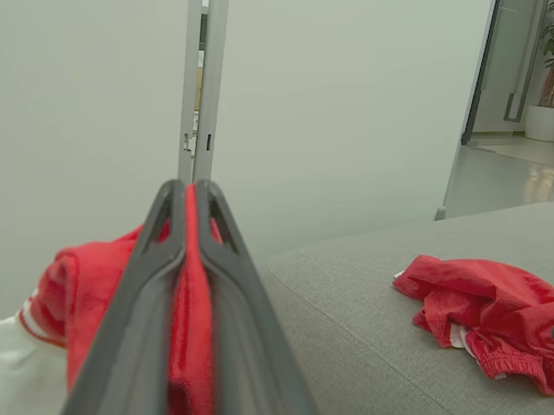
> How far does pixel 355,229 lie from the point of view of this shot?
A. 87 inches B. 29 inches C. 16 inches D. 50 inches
D
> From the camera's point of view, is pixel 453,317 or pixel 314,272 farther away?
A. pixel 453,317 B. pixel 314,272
B
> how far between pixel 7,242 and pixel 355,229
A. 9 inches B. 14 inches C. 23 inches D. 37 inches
D
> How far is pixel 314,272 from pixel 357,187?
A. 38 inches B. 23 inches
B
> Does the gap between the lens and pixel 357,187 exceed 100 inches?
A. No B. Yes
A
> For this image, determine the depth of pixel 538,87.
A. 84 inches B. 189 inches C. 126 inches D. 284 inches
B
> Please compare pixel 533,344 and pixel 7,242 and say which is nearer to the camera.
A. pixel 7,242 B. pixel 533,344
B
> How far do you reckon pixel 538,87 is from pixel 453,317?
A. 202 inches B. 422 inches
A
